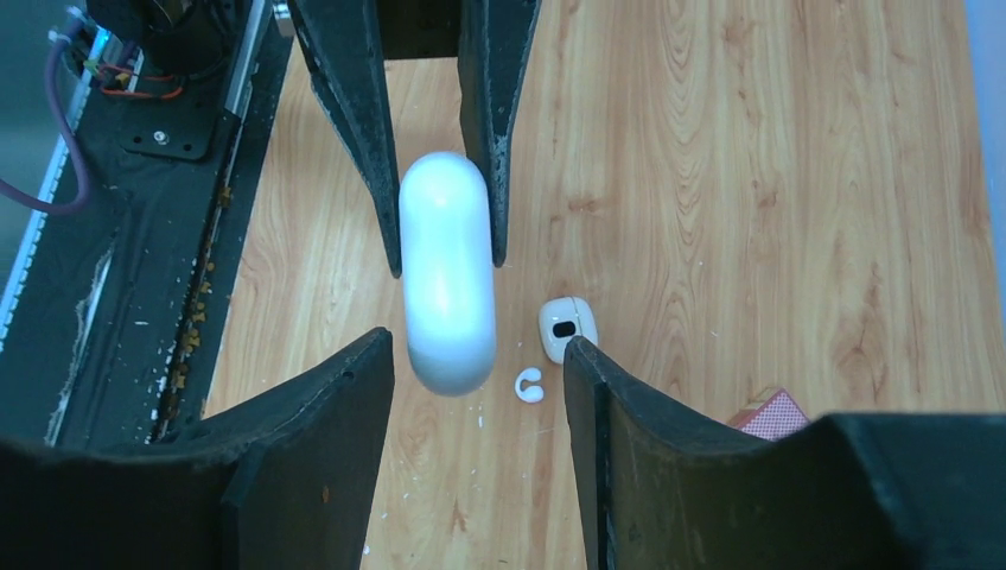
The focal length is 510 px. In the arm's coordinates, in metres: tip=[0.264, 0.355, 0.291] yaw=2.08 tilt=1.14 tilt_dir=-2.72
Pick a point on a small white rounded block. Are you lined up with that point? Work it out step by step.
Small white rounded block: pixel (449, 290)
Spot straight below the gripper: (477, 343)
Gap right in the picture: about -0.010 m
Gap up in the picture: about 0.011 m
Picture right, in the arm's axes = (cos(yaw), sin(yaw)) = (cos(2.08), sin(2.08)) = (-0.487, 0.873)
Picture up, in the arm's axes = (-sin(yaw), cos(yaw)) = (-0.873, -0.487)
Move = gap right * picture right + gap up * picture up = -0.010 * (-0.487, 0.873) + 0.011 * (-0.873, -0.487) = (-0.005, -0.014) m
Target = tip + move = (0.264, 0.355) + (-0.005, -0.014) = (0.259, 0.341) m
Distance to move = sqrt((-0.005)^2 + (-0.014)^2) = 0.015 m
Lined up (within 0.02 m)? 0.015 < 0.02, so yes
